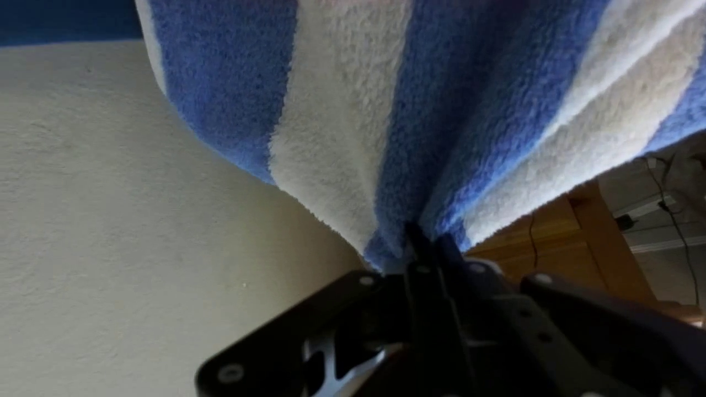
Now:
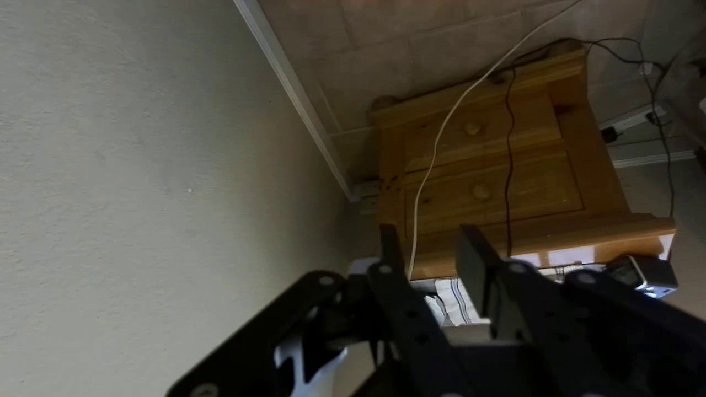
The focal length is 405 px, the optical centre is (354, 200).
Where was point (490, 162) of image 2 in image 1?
[514, 252]
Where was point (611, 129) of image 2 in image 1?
[626, 216]
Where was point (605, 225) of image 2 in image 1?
hidden
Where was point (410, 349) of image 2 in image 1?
on the gripper
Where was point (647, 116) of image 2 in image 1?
[659, 204]
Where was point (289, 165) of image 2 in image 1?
[324, 257]
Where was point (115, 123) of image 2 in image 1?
[192, 230]
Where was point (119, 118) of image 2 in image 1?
[195, 225]
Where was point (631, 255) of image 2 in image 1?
hidden
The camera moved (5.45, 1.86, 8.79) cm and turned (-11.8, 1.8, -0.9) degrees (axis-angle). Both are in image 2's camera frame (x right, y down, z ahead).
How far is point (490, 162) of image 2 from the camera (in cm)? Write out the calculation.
Same point in image 1: (514, 252)
Lens distortion: small
Corrected for the turn = (514, 252) rotated by (11.8, -1.8, 0.9) degrees = (498, 170)
Disparity in x = 498 - 490 = 8 px, too small to triangulate
Depth by eye ≈ 118.8 cm
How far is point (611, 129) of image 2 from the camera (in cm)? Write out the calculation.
Same point in image 1: (626, 216)
Lens distortion: small
Corrected for the turn = (626, 216) rotated by (11.8, -1.8, 0.9) degrees = (611, 137)
Disparity in y = 137 - 129 = 8 px, too small to triangulate
Depth by eye ≈ 141.2 cm
